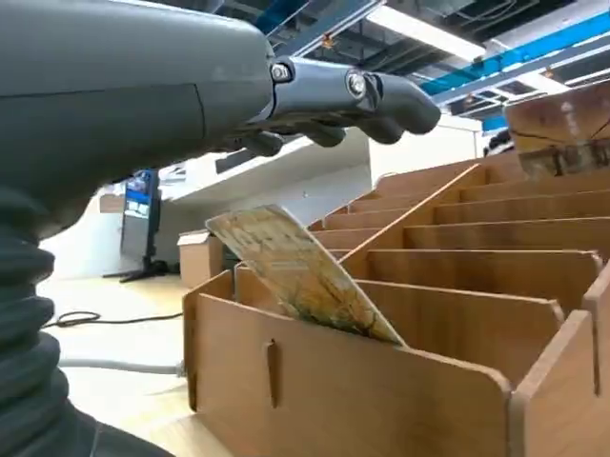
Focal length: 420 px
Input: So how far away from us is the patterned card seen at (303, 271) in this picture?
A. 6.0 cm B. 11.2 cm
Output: B. 11.2 cm
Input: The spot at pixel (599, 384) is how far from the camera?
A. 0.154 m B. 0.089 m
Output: B. 0.089 m
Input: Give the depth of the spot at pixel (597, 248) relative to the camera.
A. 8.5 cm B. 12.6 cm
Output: B. 12.6 cm
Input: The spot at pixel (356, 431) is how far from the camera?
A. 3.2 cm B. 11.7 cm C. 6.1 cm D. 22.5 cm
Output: B. 11.7 cm
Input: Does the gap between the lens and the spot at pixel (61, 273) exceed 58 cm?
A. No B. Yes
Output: B. Yes
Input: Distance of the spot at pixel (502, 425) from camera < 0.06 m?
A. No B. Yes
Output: A. No
